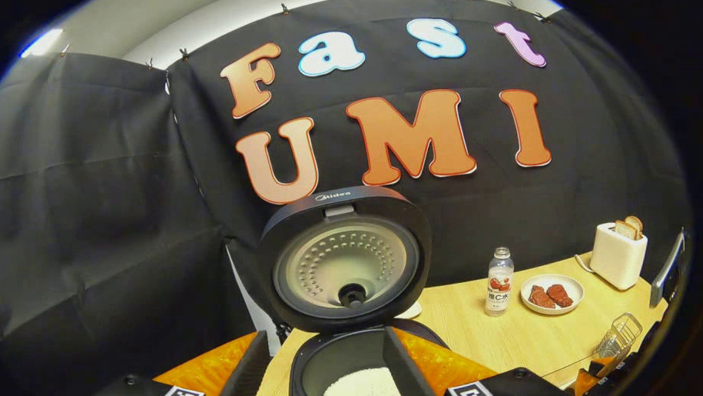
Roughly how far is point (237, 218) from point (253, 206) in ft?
0.331

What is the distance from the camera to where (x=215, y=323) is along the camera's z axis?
75.7 centimetres

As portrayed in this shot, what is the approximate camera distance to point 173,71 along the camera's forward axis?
0.901 meters

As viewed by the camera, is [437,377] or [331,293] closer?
[437,377]

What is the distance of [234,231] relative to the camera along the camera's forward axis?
97.1 cm

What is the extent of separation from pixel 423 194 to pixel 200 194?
0.901m

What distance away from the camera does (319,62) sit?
2.549 ft

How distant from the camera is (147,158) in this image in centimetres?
70.0

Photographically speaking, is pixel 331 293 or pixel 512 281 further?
pixel 512 281

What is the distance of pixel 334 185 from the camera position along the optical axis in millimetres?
818

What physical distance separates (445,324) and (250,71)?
1209 mm

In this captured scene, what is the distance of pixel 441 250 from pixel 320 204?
638 millimetres

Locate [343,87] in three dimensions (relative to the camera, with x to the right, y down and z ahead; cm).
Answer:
(-1.6, -43.4, 76.9)

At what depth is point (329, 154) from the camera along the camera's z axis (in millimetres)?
806

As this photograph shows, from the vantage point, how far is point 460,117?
2.304 feet

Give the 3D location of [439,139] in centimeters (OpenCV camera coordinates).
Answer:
(27.9, -21.3, 72.5)

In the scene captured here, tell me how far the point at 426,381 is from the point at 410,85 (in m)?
0.843

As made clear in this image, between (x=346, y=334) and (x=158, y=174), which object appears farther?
(x=158, y=174)

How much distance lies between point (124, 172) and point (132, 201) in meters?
0.130

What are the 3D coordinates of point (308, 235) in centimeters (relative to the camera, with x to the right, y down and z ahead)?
(-5.1, 5.1, 28.8)

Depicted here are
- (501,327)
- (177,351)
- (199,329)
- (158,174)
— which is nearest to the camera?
(501,327)

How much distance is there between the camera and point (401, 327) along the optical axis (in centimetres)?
35.4

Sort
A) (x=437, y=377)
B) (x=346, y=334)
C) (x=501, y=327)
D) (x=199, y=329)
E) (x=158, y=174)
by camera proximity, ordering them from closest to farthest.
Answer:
1. (x=437, y=377)
2. (x=346, y=334)
3. (x=501, y=327)
4. (x=199, y=329)
5. (x=158, y=174)
